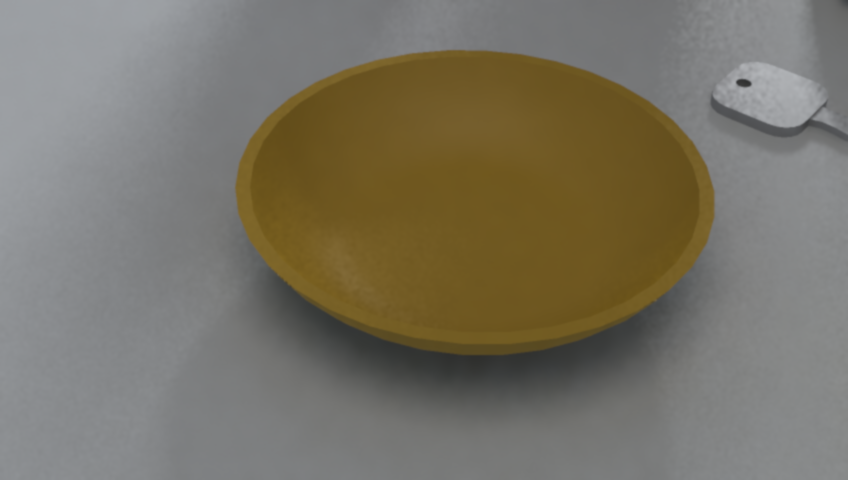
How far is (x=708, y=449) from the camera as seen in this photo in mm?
238

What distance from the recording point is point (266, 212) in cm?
26.3

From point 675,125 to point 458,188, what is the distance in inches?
1.96

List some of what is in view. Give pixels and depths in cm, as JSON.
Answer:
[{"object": "key", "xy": [775, 101], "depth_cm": 32.0}]

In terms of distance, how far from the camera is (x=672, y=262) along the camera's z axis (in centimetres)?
25.0

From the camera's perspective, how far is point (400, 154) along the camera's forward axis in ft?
0.971

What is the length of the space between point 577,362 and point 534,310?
0.014 meters

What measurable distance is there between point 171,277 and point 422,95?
0.240 feet

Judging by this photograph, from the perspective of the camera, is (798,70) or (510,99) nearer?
(510,99)

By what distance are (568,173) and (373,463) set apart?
0.298ft

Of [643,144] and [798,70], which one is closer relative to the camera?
[643,144]

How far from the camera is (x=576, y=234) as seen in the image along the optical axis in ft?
0.912

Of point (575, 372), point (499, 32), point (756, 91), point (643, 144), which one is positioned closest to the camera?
point (575, 372)

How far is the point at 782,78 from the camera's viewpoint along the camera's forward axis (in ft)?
1.078

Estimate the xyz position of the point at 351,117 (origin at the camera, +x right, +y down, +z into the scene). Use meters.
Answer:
(-0.017, -0.028, 0.293)

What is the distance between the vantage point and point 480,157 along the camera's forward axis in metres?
0.298

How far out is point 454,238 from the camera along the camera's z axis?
0.276 m

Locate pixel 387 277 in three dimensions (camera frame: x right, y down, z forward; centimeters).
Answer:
(-0.8, 0.8, 26.6)
